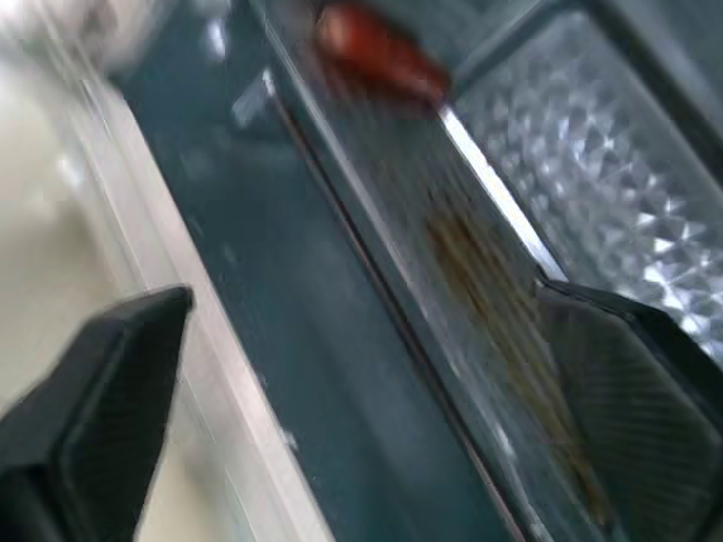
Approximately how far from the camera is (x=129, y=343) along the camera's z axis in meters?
0.07

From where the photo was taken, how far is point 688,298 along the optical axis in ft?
0.84

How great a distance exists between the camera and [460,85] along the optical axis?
28.5 centimetres

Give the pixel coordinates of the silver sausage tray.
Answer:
(486, 273)

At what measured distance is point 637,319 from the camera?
73mm

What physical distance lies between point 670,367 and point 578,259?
0.744 feet

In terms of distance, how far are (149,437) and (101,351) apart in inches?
0.66

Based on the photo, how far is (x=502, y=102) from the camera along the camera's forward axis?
0.28 metres

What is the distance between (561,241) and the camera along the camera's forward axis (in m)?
0.28

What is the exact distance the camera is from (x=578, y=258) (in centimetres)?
27.8

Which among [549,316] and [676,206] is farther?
[676,206]

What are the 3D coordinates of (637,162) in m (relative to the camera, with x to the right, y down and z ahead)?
(0.142, -0.056, 0.260)

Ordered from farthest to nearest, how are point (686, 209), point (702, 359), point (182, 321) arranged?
point (686, 209), point (182, 321), point (702, 359)

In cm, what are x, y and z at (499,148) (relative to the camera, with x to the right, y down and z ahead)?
(7.9, -7.0, 28.7)

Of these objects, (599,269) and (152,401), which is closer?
(152,401)

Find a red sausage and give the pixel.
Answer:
(378, 53)

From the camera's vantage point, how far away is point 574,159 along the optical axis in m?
0.27

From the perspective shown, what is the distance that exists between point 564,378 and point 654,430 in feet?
0.07

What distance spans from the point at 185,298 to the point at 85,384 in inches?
1.41
